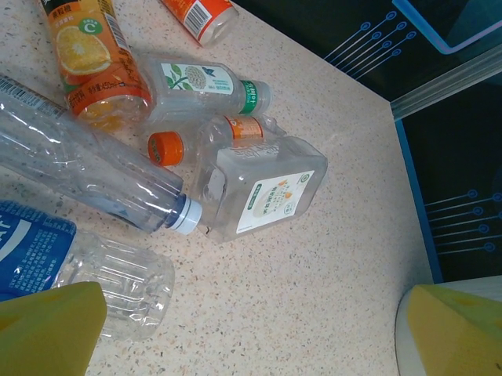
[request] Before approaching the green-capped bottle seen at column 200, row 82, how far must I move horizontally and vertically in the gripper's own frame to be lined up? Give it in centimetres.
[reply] The alignment correction needed for the green-capped bottle seen at column 200, row 82 in the end effector's frame is 5.3 cm left and 3.0 cm up.
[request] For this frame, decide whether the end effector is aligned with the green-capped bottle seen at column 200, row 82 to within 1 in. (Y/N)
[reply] N
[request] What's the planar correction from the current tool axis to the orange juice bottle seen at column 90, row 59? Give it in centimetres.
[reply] To line the gripper up with the orange juice bottle seen at column 90, row 59 in its own frame, it should move 12.5 cm left and 5.6 cm up.
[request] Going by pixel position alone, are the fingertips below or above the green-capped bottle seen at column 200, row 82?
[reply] In the 2D image, the fingertips are below the green-capped bottle seen at column 200, row 82.
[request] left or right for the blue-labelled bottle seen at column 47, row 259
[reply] Easy: left.
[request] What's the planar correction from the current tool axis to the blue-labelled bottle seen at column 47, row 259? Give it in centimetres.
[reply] To line the gripper up with the blue-labelled bottle seen at column 47, row 259 in its own frame, it should move 11.6 cm left and 3.9 cm down.
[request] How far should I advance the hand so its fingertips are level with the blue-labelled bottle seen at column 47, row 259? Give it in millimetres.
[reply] It's 62 mm.
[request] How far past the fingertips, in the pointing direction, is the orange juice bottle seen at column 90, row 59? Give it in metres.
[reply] Roughly 0.177 m.
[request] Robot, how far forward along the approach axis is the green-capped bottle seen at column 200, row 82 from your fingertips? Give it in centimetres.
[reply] About 23.3 cm, forward only.
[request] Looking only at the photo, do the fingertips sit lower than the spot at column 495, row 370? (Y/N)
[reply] N.
